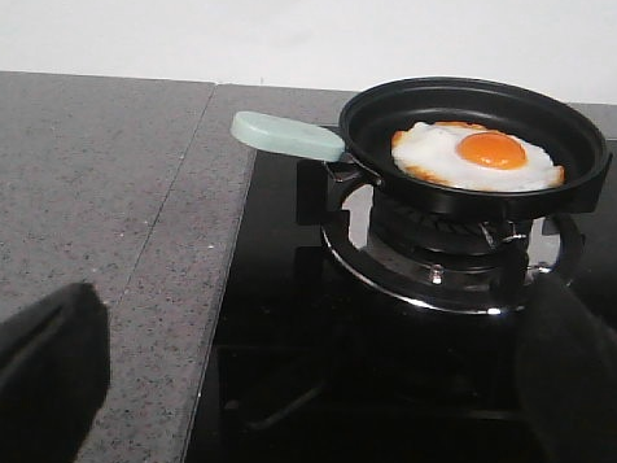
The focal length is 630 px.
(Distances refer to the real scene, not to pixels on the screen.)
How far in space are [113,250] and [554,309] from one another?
0.37 meters

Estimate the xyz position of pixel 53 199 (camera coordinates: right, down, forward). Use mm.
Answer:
(-187, -24, 476)

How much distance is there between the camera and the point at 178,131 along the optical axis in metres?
0.58

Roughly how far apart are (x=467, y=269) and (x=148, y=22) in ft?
1.42

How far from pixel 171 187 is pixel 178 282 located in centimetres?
11.8

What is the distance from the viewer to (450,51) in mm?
652

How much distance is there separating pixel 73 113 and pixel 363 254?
1.119 feet

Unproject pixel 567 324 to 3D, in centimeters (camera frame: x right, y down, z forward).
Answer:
(3.8, 1.4, 9.3)

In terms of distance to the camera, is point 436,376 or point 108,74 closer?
point 436,376

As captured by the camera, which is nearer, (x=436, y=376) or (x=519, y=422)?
(x=519, y=422)

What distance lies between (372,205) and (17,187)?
10.52 inches

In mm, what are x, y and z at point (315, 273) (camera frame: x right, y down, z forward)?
(5, 27, 412)

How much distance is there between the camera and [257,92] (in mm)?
665

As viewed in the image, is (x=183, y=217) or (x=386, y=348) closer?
(x=386, y=348)

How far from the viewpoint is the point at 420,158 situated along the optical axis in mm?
395

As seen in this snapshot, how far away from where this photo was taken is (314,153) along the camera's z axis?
338mm

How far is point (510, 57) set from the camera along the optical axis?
65.5cm

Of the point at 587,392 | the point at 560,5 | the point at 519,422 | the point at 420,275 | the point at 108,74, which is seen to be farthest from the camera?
the point at 108,74

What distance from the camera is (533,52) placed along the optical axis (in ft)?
2.13

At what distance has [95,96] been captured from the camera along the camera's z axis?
63.5 centimetres

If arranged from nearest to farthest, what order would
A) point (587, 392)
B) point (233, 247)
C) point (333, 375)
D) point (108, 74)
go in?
point (587, 392)
point (333, 375)
point (233, 247)
point (108, 74)

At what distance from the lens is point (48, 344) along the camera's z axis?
0.09m

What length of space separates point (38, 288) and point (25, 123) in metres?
0.24
